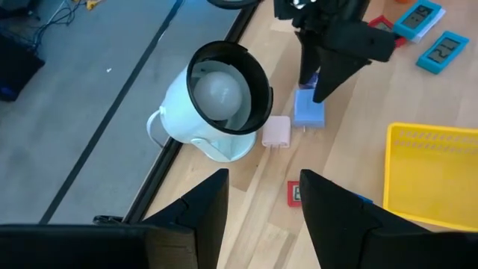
On screen, is the blue block at [309, 110] positioned down or up compared with the yellow tray at [430, 190]?
A: down B: up
Answer: B
In terms of the image's left and right, which way does the yellow tray at [430, 190] go to reach the blue block at [309, 110]?
A: left B: right
Answer: A
